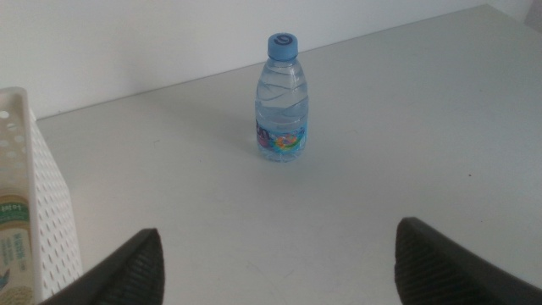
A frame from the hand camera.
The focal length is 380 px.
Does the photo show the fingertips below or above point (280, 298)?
above
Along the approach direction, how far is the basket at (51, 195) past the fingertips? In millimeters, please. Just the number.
219
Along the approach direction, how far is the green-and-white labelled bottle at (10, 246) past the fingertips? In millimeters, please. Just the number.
196
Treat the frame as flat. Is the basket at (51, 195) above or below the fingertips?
above
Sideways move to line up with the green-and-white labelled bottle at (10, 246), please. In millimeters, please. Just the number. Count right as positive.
-241
